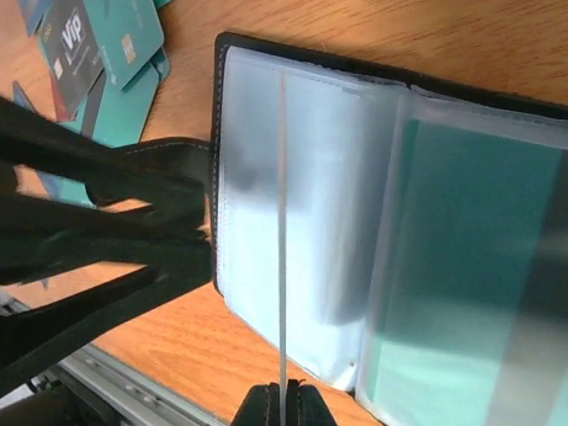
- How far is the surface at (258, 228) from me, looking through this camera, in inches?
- 6.4 inches.
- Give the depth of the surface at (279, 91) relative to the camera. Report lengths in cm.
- 14.1 centimeters.
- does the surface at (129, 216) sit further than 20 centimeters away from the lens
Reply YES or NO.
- NO.
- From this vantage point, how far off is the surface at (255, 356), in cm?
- 20.3 centimeters.
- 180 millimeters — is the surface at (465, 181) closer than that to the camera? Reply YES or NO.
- YES.
